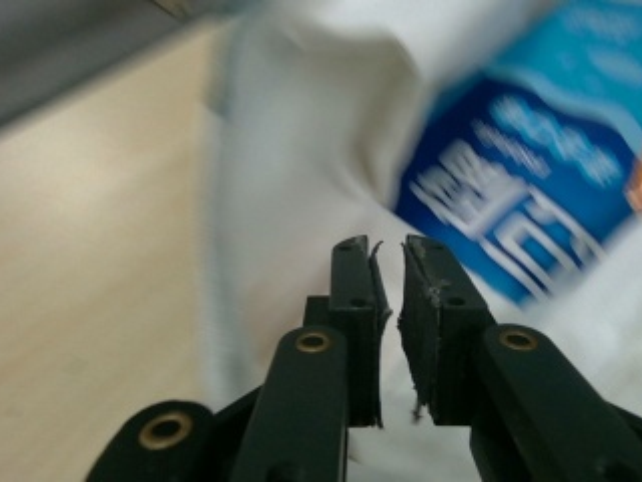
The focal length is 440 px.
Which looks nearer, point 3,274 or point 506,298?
point 506,298

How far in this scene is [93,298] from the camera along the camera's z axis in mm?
269

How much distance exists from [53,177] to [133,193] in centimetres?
6.7

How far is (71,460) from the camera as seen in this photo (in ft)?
0.72

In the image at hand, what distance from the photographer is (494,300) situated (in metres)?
0.17

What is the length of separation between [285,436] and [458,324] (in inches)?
1.40

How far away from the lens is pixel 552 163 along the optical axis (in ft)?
0.61

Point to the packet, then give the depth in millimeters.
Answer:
(570, 151), 185 millimeters

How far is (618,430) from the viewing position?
48mm

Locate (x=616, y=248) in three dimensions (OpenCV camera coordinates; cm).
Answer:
(12.3, 0.3, 17.2)

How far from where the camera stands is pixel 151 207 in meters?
0.31

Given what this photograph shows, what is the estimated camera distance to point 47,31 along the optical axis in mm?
1861

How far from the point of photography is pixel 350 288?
8.4 cm

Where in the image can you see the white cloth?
(309, 151)

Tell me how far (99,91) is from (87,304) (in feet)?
0.68

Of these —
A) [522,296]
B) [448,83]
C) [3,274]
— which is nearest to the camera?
[522,296]

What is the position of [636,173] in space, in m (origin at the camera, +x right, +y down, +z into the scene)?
(0.135, -0.029, 0.176)

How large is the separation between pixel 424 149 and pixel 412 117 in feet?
0.06

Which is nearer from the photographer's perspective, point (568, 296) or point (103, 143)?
point (568, 296)
